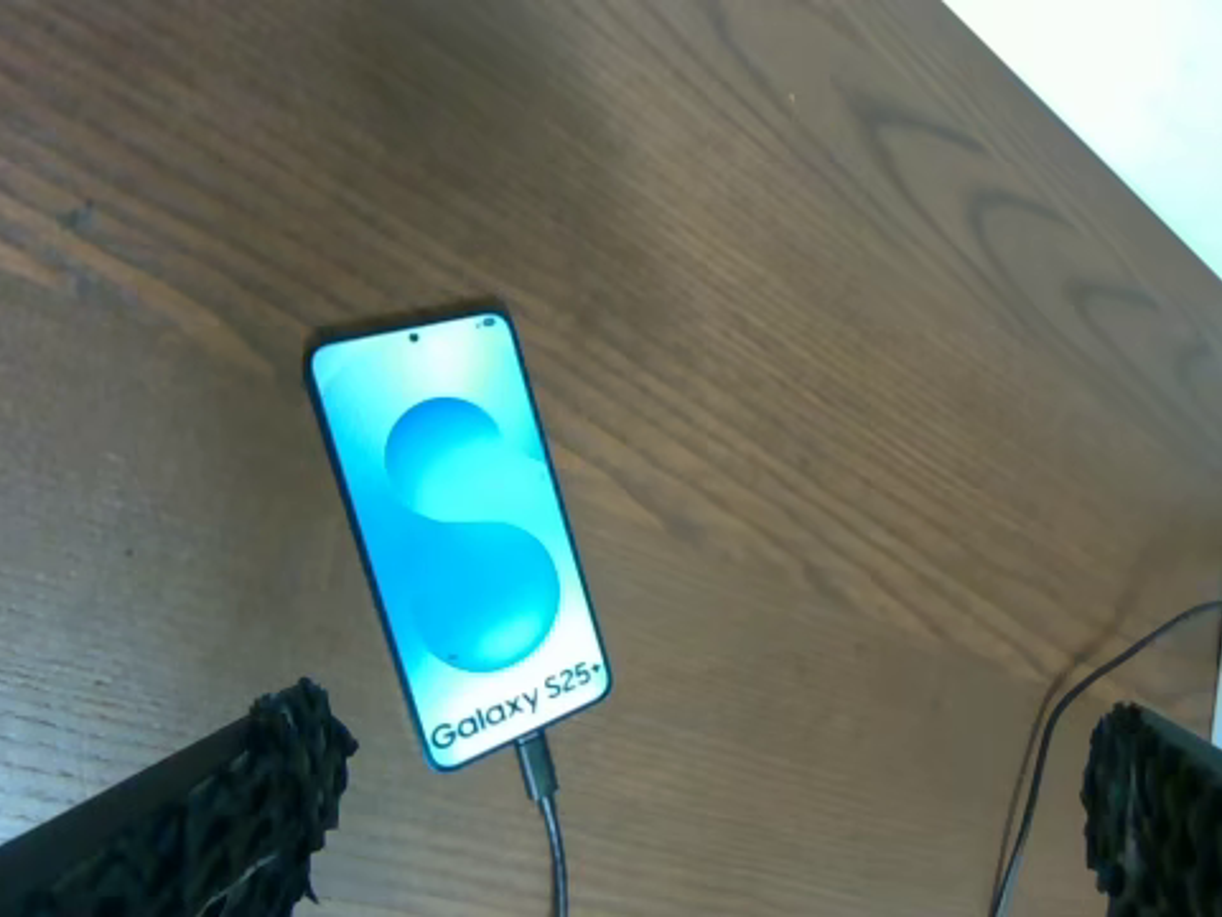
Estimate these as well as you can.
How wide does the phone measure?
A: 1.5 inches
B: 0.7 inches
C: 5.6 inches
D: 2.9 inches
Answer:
D: 2.9 inches
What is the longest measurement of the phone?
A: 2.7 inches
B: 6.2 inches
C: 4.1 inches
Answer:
B: 6.2 inches
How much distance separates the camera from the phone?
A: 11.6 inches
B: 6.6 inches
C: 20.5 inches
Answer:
A: 11.6 inches
